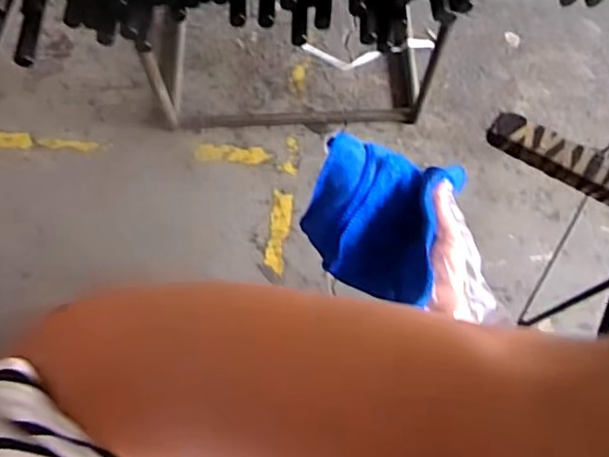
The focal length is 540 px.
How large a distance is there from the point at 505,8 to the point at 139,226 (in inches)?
37.42

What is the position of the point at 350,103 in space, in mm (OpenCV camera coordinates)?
(99, -268, 1162)

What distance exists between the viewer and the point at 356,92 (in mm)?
1174

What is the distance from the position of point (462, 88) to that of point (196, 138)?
0.583m

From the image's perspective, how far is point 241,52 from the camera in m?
1.235

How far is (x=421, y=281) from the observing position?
450 millimetres

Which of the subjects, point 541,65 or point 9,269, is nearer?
point 9,269

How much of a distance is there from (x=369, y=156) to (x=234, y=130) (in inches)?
28.73

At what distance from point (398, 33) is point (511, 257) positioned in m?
0.560

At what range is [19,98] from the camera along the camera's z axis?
3.922 ft

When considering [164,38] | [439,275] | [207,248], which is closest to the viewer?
[439,275]

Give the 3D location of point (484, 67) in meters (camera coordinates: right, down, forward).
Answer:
(0.398, -0.356, 1.193)

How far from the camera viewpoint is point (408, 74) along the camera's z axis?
1171 mm

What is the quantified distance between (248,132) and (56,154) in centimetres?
40.4

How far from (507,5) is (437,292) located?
1.033 meters

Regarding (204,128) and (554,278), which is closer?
(554,278)

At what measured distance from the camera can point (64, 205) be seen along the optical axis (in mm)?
1110

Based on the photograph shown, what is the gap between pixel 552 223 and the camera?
1022 millimetres

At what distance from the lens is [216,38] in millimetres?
1247

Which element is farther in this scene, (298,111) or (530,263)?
(298,111)

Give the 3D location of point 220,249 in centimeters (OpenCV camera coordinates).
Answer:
(-16.6, 4.1, 107.8)

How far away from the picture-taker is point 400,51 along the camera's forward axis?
120.5 centimetres

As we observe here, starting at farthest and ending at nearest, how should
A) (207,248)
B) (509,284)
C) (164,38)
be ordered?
(164,38) > (207,248) > (509,284)
